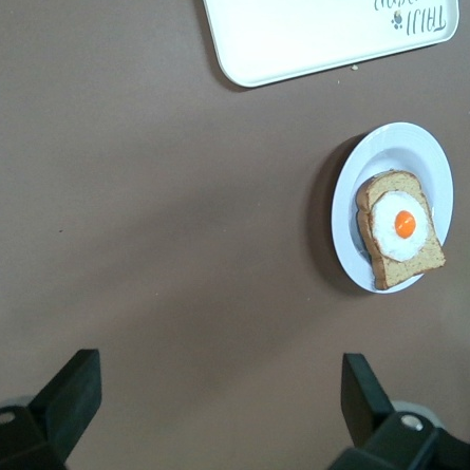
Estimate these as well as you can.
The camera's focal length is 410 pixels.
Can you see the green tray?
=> Nope
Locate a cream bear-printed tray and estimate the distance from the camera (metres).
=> x=307, y=17, 0.458 m
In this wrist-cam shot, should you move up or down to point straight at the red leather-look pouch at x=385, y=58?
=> I'd need a view that shows the red leather-look pouch, and this one doesn't.
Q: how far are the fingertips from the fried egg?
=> Approx. 0.406 m
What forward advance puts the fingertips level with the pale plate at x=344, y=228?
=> Approx. 0.329 m
